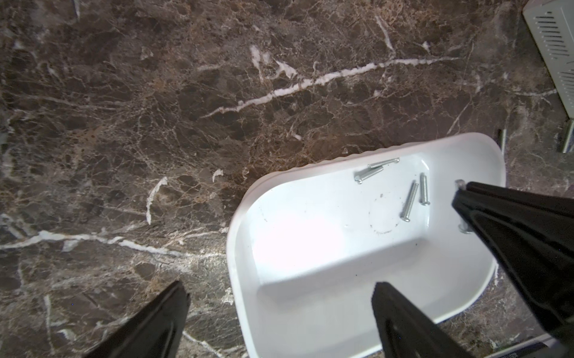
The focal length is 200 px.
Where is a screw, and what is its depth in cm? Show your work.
Pixel: (405, 215)
Opposite edges: (404, 220), (414, 180)
Size in pixels = sqrt((414 - 404)**2 + (220 - 180)**2) = 41 px
Physical size ~ 4.5 cm
Distance from the camera = focal length * physical size / size in pixels = 200 * 4.5 / 41 = 22.0 cm
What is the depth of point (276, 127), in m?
0.19
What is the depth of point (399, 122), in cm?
21.8
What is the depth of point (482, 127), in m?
0.25
